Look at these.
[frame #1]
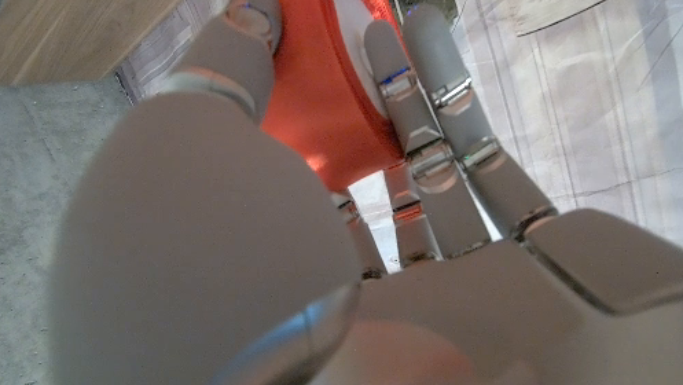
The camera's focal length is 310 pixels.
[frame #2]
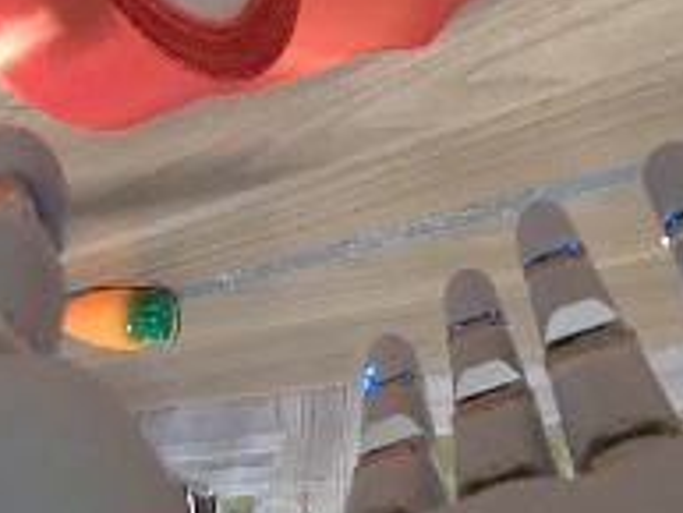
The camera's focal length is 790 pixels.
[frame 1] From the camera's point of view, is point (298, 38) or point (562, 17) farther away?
Point (562, 17).
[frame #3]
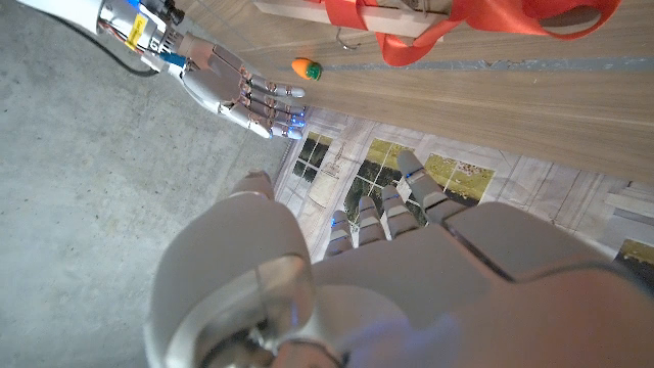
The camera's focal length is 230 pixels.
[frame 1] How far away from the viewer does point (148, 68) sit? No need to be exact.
~0.76 m.
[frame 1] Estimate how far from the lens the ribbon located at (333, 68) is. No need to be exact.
~0.10 m.
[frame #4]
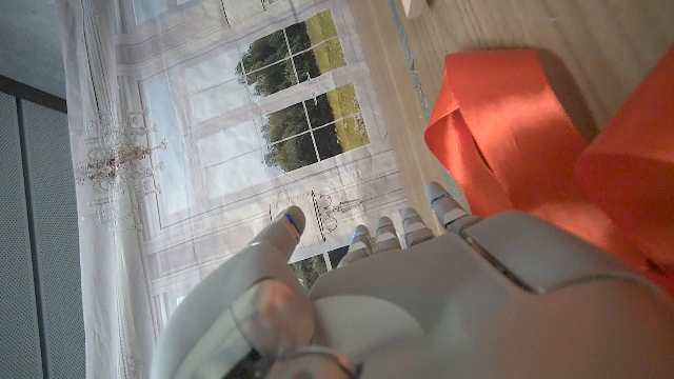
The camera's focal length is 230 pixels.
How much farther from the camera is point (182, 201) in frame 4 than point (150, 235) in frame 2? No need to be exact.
0.12 m.
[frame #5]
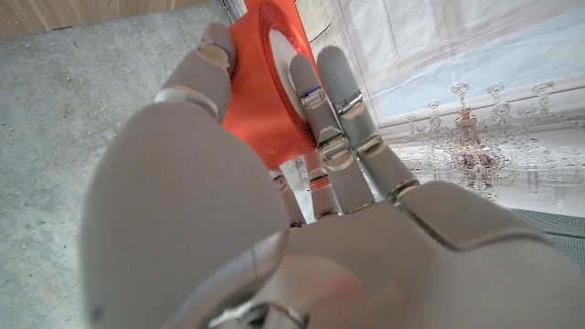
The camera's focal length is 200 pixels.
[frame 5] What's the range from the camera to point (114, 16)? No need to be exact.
~0.62 m.
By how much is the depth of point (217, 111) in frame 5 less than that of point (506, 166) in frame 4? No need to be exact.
0.05 m.
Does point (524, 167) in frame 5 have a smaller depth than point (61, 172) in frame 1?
Yes.
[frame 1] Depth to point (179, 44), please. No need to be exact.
~0.68 m.
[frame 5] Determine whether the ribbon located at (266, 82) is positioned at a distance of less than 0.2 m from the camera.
Yes.
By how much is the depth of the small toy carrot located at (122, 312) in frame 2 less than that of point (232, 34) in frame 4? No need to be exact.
0.09 m.
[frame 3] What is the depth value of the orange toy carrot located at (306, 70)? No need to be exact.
~0.57 m.
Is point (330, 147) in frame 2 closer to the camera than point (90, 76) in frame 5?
Yes.
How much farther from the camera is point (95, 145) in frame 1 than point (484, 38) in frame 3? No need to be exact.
0.54 m.
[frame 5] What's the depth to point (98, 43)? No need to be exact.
~0.61 m.
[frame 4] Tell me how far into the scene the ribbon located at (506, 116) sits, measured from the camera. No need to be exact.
~0.12 m.
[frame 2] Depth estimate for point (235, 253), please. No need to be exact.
~0.49 m.
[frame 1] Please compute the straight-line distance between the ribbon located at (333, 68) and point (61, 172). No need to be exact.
~0.91 m.
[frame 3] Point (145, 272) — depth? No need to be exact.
~0.96 m.
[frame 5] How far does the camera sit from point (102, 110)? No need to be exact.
~0.62 m.
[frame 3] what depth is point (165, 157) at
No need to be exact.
~0.87 m.
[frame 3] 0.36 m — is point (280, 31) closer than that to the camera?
No.
